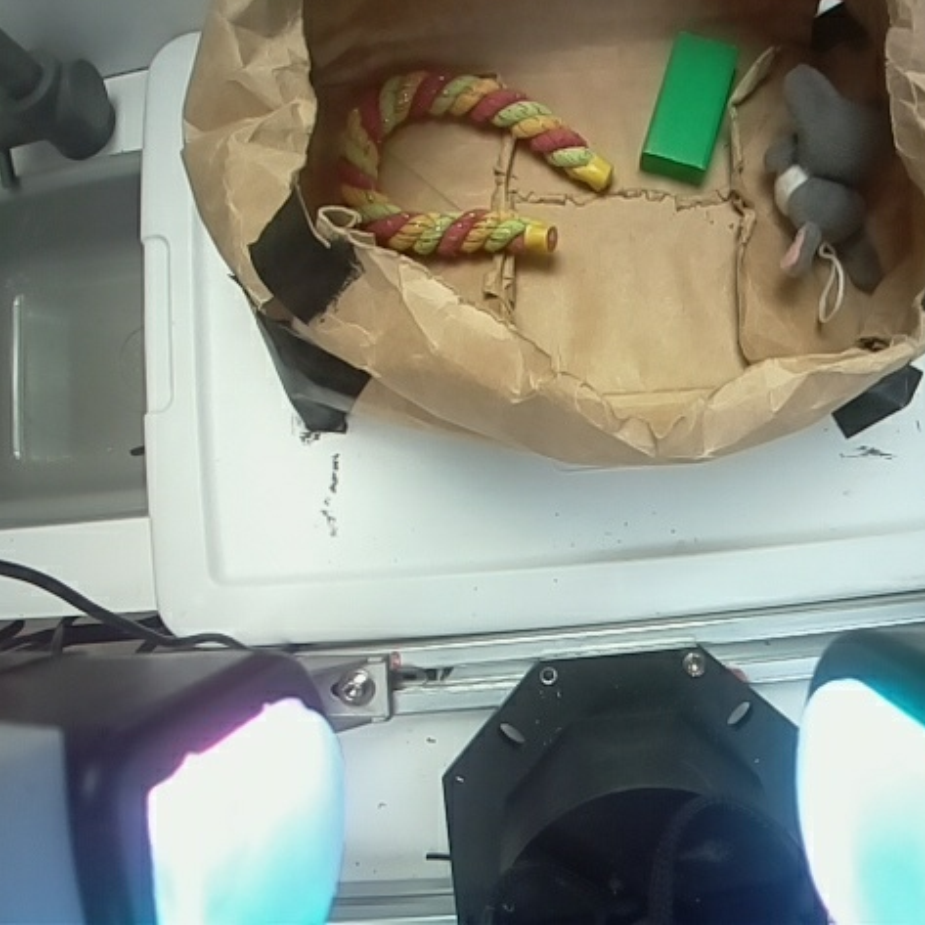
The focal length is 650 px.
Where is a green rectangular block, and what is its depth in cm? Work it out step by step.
Position in the image: (687, 108)
Endpoints: (669, 177), (710, 38)
Span in the image = sqrt((710 - 669)**2 + (177 - 38)**2) = 145 px
Physical span ~ 6.6 cm
Distance = focal length * physical span / span in the image = 650 * 6.6 / 145 = 29.6 cm
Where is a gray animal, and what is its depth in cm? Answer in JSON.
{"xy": [828, 153], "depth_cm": 25.1}
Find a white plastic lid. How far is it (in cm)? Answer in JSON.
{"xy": [599, 525], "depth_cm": 28.5}
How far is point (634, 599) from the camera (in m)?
0.28
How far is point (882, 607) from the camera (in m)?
0.28
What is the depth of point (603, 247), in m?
0.29
